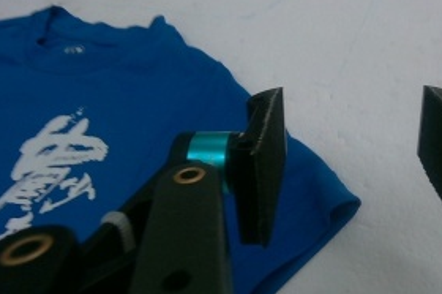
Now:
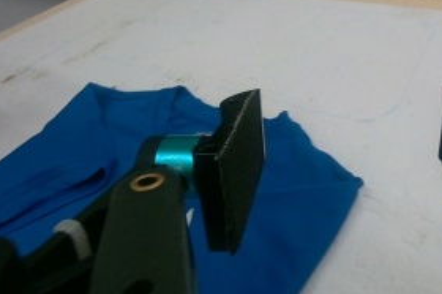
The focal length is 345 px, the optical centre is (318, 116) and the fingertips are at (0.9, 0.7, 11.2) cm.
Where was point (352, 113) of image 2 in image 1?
[235, 11]
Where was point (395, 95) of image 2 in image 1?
out of view
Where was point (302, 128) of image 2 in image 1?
[177, 31]
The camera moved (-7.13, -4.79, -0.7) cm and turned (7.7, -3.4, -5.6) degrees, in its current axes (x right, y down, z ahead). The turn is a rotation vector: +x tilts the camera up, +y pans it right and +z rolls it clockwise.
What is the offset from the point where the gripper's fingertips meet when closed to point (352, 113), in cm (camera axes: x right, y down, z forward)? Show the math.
In image 1: (235, 11)
Lens distortion: small
Corrected for the turn = (235, 11) rotated by (-7.7, 3.4, 5.6) degrees = (267, 55)
Shift in x = 267 - 352 = -85 px
Pixels from centre = 267 - 318 = -51 px
Depth = (focal length · move right - pixels from centre · move ahead) / shift = (345 · (-7.13) - (-51) · (-0.7)) / (-85) = (-2459.85 - 35.7) / (-85) = -2495.55 / (-85) = 29.4 cm
Right of the camera = (x - centre x) · depth / focal length = (352 - 318) · 29.4 / 345 = 2.9 cm
Down from the camera = (y - centre y) · depth / focal length = (113 - 116) · 29.4 / 345 = -0.3 cm
Offset = (right, down, depth) - fingertips = (2.9, -0.3, 29.4) - (0.9, 0.7, 11.2) = (2.0, -1.0, 18.2) cm
Would closing now pinch that exact spot? no
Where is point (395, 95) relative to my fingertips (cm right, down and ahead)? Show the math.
In image 1: out of view, so can't triangulate
Estimated depth ≈ 30.0 cm
Right of the camera = (x - centre x) · depth / focal length = (395 - 318) · 30.0 / 345 = 6.7 cm
Down from the camera = (y - centre y) · depth / focal length = (95 - 116) · 30.0 / 345 = -1.8 cm
Offset = (right, down, depth) - fingertips = (6.7, -1.8, 30.0) - (0.9, 0.7, 11.2) = (5.8, -2.5, 18.8) cm
Would closing now pinch that exact spot? no
